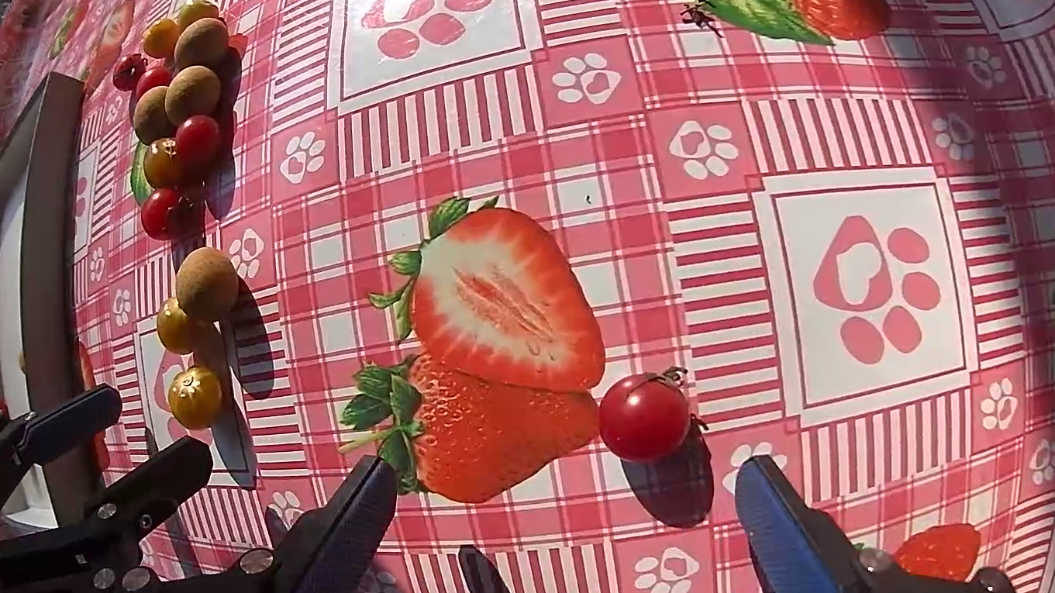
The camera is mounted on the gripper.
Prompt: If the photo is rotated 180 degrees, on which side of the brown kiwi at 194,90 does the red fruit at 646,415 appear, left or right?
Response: left

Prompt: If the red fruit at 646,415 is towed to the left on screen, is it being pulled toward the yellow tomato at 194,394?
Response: yes

